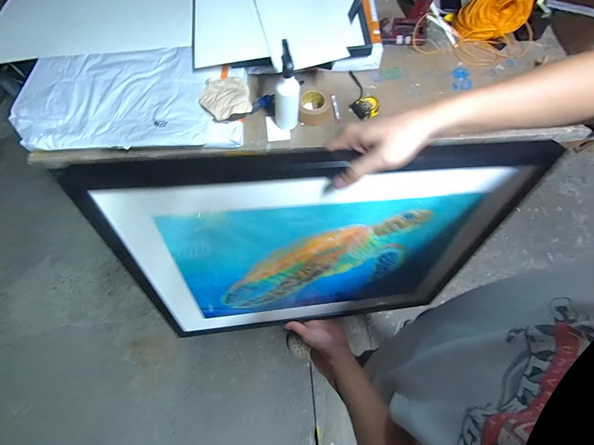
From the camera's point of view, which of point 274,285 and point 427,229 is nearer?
point 427,229

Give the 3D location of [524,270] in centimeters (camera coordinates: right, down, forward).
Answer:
(122.9, 25.8, 145.8)

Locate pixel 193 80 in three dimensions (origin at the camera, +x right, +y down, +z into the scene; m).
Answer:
(-0.325, -0.445, 0.846)

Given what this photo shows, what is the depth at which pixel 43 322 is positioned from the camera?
140.2 cm

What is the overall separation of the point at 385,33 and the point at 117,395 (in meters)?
1.97

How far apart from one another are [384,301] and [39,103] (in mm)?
1158

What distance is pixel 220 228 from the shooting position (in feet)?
1.17

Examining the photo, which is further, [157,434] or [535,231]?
[535,231]

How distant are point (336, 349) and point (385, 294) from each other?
158mm

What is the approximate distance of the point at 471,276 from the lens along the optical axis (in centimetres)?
145.7

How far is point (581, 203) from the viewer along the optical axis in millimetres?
1615

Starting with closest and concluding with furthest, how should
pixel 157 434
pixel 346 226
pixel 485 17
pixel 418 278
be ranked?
pixel 346 226
pixel 418 278
pixel 485 17
pixel 157 434

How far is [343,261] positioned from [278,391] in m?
1.12

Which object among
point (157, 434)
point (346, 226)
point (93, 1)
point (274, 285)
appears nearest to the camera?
point (346, 226)

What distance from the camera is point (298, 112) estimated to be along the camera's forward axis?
0.82 m

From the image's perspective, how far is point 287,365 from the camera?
1312 mm

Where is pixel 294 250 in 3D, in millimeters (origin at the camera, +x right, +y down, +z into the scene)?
(-3, 43, 418)

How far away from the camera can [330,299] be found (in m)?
0.57

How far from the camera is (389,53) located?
1.01m

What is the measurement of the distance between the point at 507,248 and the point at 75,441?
7.861 ft

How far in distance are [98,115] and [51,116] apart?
13.9 cm

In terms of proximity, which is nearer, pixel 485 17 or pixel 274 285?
pixel 274 285

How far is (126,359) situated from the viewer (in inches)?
52.66
